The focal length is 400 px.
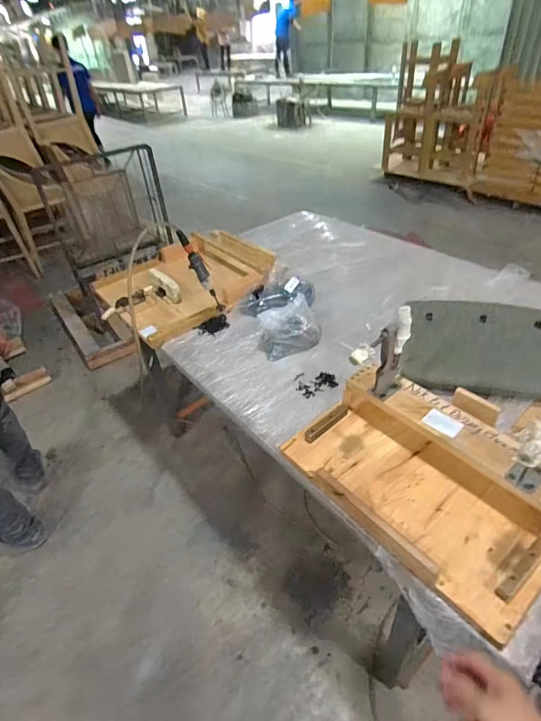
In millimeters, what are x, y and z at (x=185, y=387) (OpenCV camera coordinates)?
(-443, 142, 2074)

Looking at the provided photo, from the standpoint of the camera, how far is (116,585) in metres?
1.49

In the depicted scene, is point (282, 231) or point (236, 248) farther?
point (282, 231)

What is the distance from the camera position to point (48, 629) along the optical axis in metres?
1.38

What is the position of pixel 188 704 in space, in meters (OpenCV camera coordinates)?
(-0.236, 0.995, 1.156)

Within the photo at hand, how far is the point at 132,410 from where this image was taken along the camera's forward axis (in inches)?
82.47

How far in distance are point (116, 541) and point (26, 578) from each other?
357 millimetres

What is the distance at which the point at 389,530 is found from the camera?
758 millimetres

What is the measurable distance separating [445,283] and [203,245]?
1.03 metres

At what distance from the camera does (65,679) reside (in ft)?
4.04

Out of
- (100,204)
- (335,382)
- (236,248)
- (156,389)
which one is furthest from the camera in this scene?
(100,204)

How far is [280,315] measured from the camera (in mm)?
1262

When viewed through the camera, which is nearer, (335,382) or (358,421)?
(358,421)

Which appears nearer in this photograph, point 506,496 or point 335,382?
point 506,496

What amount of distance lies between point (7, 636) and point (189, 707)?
702 millimetres

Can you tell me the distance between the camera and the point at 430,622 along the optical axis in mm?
699

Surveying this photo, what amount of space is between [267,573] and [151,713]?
505 millimetres

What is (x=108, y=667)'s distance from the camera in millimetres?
1252

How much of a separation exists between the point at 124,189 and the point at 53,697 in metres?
2.40

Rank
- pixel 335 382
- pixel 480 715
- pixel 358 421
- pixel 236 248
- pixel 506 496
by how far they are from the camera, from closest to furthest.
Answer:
1. pixel 480 715
2. pixel 506 496
3. pixel 358 421
4. pixel 335 382
5. pixel 236 248

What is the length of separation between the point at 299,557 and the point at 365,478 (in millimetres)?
807

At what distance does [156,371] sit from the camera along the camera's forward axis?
1.93m

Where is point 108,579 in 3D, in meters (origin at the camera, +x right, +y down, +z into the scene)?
(-0.609, 0.824, 1.504)
